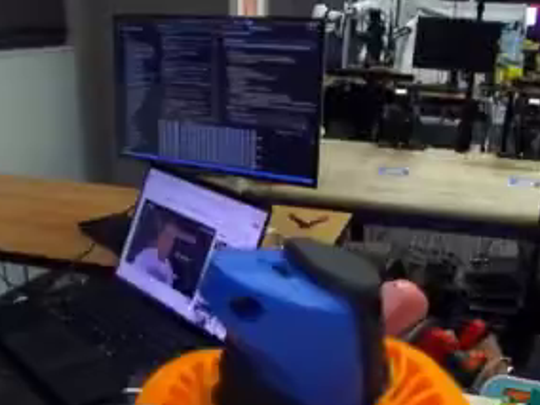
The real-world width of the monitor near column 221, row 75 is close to 35 cm.
